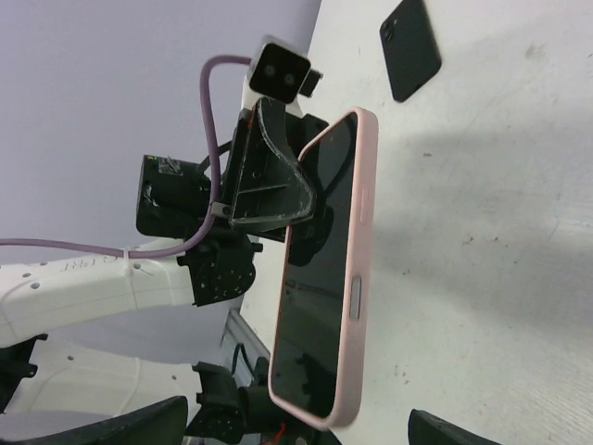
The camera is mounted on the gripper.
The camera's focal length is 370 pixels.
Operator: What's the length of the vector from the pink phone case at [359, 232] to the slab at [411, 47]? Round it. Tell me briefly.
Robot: Roughly 13 in.
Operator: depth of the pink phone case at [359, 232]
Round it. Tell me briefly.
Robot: It's about 6 in away.
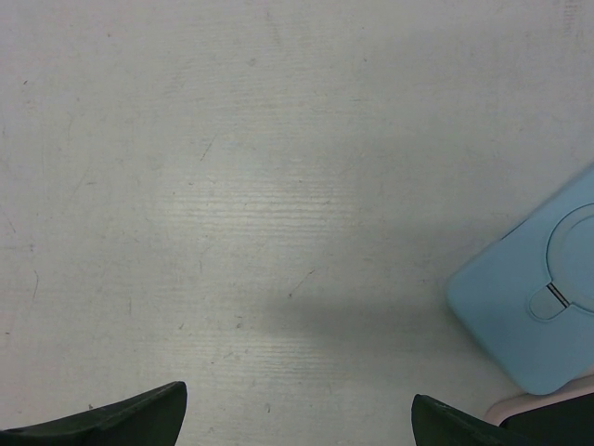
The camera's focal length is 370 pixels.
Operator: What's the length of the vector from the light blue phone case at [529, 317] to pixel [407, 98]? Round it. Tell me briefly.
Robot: Roughly 5 in.
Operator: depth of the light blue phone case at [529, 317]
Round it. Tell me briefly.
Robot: It's about 7 in away.
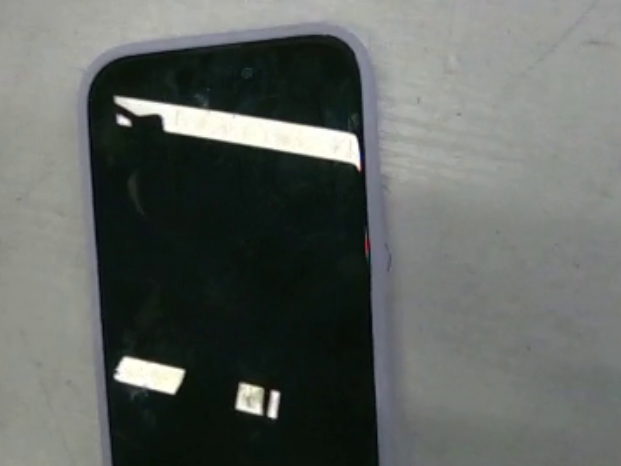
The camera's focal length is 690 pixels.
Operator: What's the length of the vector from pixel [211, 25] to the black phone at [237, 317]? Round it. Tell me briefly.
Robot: Roughly 3 in.
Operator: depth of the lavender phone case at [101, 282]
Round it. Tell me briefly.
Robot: It's about 7 in away.
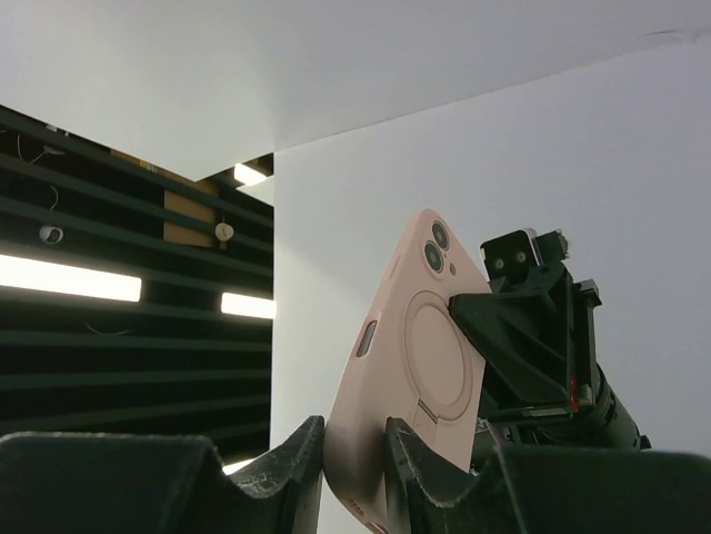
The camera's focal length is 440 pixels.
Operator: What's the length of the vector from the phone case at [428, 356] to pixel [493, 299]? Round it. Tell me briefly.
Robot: Roughly 3 in.
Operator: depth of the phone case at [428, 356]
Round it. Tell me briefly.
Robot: It's about 7 in away.
